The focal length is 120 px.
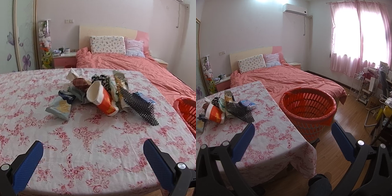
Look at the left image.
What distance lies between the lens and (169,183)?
5.6cm

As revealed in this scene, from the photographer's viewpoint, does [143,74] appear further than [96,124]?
Yes

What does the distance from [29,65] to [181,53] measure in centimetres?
358.1

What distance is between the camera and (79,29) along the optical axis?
6.711 feet

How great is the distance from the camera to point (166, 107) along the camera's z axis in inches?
15.22

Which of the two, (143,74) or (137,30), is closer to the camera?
(143,74)

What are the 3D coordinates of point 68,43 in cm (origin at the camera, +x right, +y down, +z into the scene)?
(-57.5, -110.4, 222.8)

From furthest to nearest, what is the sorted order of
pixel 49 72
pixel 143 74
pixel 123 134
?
pixel 143 74 → pixel 49 72 → pixel 123 134

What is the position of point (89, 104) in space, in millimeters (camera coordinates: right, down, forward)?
(-25, 20, 366)

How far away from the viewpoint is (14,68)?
1.369m

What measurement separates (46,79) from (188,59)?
3.263 meters

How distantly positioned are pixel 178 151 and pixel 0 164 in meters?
0.415

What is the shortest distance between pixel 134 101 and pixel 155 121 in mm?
87

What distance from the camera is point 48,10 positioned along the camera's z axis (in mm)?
1761

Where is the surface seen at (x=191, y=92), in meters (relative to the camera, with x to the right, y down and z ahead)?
(1.153, -0.098, 1.158)

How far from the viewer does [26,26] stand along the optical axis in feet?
4.877

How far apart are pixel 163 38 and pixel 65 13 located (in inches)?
90.44

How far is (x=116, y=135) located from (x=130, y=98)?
0.408 feet

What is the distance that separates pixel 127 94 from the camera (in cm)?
35.4

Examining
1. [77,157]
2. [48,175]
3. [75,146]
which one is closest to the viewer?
[48,175]

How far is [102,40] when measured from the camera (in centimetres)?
207.3

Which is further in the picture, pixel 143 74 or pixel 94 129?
pixel 143 74

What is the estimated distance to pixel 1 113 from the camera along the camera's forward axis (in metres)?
0.289
